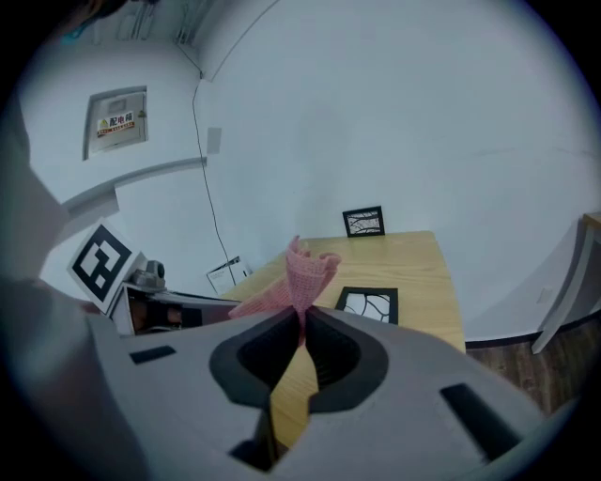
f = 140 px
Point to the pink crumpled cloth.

(x=306, y=268)

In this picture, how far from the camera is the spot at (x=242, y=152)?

It's about 0.749 m away.

